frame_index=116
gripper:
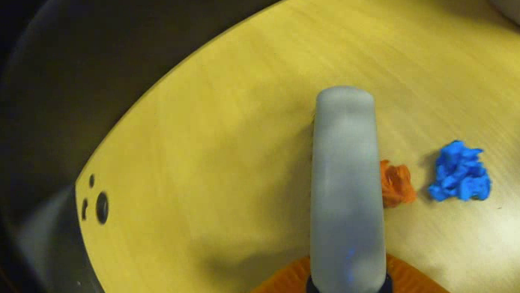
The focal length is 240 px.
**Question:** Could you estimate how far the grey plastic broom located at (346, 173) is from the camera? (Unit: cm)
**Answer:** Somewhere near 11.3 cm.

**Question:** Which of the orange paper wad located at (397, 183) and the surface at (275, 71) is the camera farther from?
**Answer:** The surface at (275, 71).

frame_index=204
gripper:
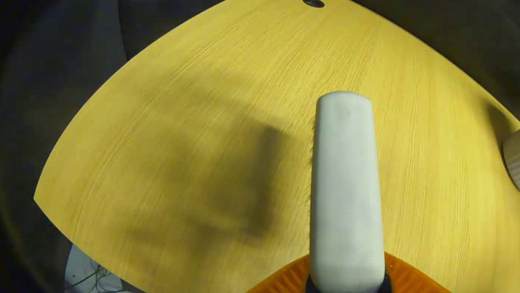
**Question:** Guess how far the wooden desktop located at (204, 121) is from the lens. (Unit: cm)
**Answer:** Depth: 27.3 cm.

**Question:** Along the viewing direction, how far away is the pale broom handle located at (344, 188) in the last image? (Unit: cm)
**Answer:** About 11.5 cm from the camera.

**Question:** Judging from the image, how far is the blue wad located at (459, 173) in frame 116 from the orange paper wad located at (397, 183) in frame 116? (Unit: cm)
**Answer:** Somewhere around 4.3 cm.

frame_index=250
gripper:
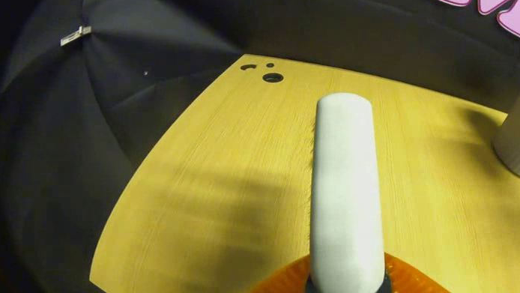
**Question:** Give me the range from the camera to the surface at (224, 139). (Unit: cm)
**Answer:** About 43.3 cm from the camera.

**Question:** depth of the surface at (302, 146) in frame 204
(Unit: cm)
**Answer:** 27.6 cm.

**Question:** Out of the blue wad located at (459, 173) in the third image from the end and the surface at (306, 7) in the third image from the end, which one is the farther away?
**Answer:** Looks like the surface at (306, 7) in the third image from the end.

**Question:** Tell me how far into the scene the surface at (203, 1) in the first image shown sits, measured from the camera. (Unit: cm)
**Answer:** 26.5 cm.

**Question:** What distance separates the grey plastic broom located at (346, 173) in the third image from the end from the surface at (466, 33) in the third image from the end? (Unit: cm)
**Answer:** About 21.6 cm, straight-line.

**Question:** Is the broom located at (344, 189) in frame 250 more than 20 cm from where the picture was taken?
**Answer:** no

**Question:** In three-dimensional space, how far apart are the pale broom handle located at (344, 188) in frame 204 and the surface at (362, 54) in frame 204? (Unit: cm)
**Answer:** My estimate is 37.6 cm.

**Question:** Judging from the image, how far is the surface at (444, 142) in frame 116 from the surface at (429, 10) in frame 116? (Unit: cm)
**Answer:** 18.8 cm

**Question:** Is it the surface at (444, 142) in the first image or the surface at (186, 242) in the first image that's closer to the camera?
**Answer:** The surface at (444, 142) in the first image is closest.

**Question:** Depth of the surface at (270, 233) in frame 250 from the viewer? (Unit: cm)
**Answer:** 29.3 cm.

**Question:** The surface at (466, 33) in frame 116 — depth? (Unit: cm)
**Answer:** I'd say 14.7 cm.

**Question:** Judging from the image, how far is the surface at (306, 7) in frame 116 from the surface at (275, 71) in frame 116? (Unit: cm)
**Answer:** They're about 13.1 cm apart.

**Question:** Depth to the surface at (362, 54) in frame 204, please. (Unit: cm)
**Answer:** It's roughly 38.5 cm from the lens.

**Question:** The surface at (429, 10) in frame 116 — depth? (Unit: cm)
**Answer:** 17.8 cm.

